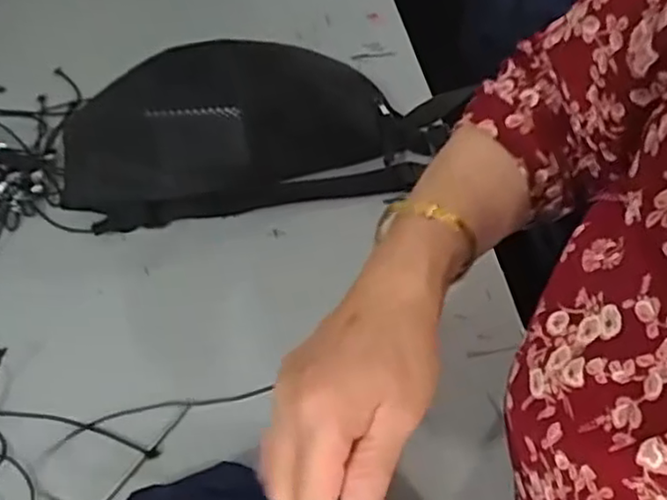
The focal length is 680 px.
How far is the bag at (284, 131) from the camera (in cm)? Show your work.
Endpoints: (64, 152), (472, 92)
Physical size ~ 35.0 cm
Apparent size = sqrt((472 - 64)**2 + (152 - 92)**2) = 412 px
Distance from the camera = focal length * physical size / apparent size = 680 * 35.0 / 412 = 57.8 cm
